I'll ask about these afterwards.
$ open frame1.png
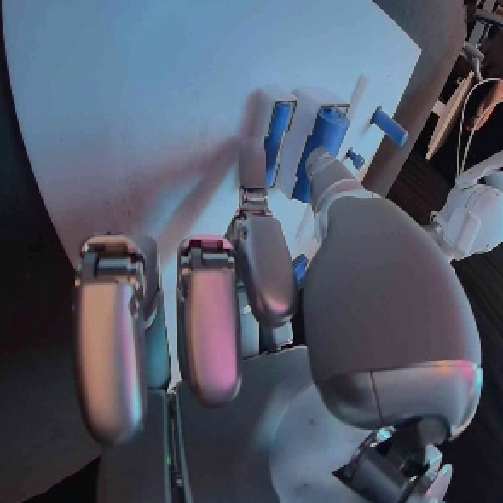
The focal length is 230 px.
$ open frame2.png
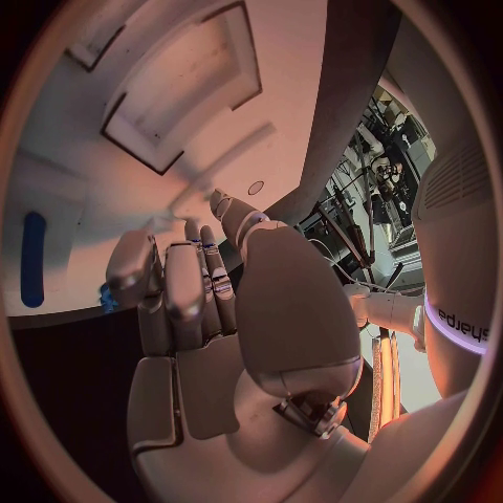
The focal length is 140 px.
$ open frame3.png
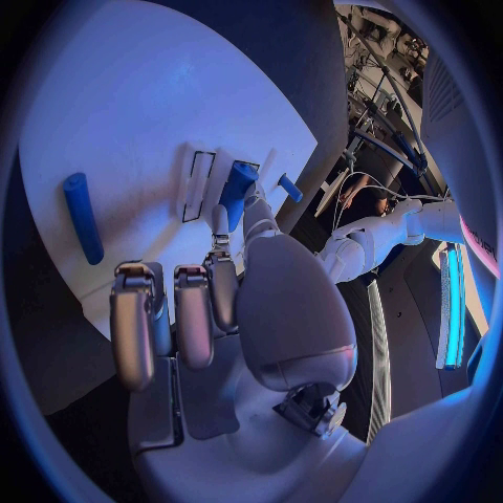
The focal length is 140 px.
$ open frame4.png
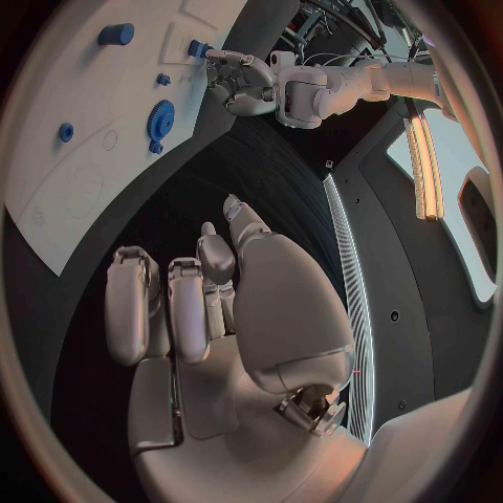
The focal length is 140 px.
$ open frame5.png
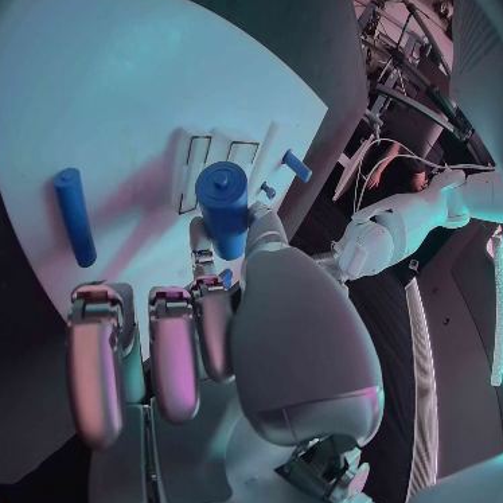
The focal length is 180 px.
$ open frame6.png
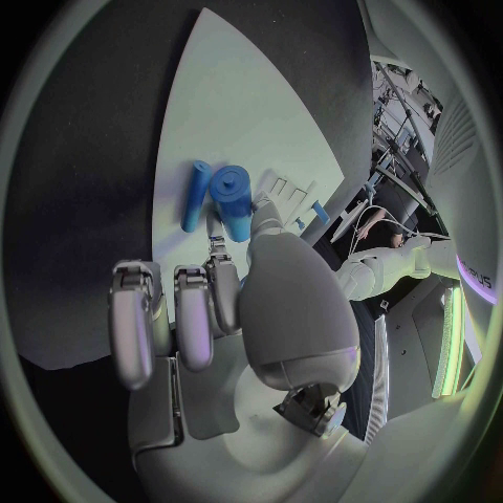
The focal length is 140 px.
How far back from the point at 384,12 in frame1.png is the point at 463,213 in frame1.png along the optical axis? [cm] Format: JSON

{"estimate_cm": 11.5}

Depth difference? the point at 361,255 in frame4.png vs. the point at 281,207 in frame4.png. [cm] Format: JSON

{"estimate_cm": 31.5}

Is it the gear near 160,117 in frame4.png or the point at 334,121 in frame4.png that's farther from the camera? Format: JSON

{"estimate": "point at 334,121 in frame4.png"}

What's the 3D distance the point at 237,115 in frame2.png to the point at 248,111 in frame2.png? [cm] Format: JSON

{"estimate_cm": 0.9}

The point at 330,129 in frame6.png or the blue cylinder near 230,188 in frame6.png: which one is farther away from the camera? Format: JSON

{"estimate": "point at 330,129 in frame6.png"}

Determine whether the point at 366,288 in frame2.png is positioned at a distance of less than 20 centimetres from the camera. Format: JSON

{"estimate": false}

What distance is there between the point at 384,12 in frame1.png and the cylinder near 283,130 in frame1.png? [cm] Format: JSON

{"estimate_cm": 13.4}

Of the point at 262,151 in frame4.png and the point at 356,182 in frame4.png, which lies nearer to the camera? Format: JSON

{"estimate": "point at 262,151 in frame4.png"}

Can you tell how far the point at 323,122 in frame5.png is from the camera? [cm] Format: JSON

{"estimate_cm": 29.8}

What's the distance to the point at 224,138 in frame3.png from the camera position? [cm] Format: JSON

{"estimate_cm": 10.6}

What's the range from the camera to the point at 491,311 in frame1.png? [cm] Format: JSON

{"estimate_cm": 111.3}

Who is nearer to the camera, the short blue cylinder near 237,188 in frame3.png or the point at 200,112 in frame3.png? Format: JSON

{"estimate": "point at 200,112 in frame3.png"}

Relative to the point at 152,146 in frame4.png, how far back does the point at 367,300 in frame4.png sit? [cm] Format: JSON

{"estimate_cm": 108.4}

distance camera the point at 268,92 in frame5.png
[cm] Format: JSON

{"estimate_cm": 15.0}

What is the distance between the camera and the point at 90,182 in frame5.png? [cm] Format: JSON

{"estimate_cm": 7.6}

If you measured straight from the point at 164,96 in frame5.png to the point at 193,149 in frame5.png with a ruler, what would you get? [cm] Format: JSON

{"estimate_cm": 3.5}

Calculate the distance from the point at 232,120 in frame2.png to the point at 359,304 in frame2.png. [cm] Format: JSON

{"estimate_cm": 51.2}

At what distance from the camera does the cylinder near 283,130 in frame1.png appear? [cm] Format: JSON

{"estimate_cm": 12.6}

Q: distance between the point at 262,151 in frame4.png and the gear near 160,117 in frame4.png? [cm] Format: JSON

{"estimate_cm": 156.1}

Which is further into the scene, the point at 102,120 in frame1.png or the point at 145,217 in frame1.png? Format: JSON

{"estimate": "point at 145,217 in frame1.png"}

